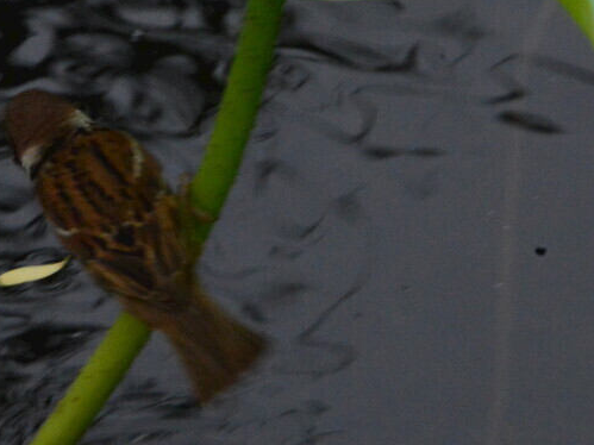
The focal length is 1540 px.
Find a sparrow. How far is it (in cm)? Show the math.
Pixel: (126, 231)
Opposite edges: (22, 92), (236, 377)
Size in pixels = √((236 - 22)² + (377 - 92)²) = 356 px
Real size ≈ 12.1 cm
Depth = focal length × real size / size in pixels = 1540 × 12.1 / 356 = 52.3 cm
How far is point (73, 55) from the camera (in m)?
0.615
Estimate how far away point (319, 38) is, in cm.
61.1
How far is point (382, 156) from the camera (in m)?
0.573
